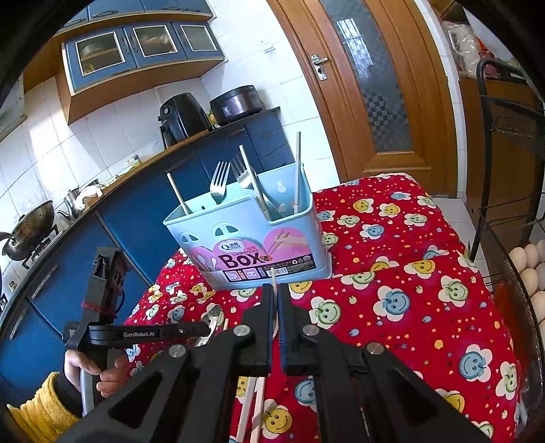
Which of these two is further from the camera: point (323, 74), point (248, 229)? Format: JSON Answer: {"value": "point (323, 74)"}
depth from camera for point (323, 62)
I need it in centimeters. Format: JSON Answer: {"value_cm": 90}
Can you tell how far point (347, 93) is from the camera, in centimeters? Format: JSON Answer: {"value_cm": 99}
Say the depth of point (221, 358). I need it in centimeters. Format: JSON Answer: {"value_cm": 6}
Pick the farther one: point (145, 183) or point (273, 94). Format: JSON Answer: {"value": "point (273, 94)"}
Let me check the distance from point (347, 93) to point (323, 62). I need it in centimeters. Format: JSON Answer: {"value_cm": 25}
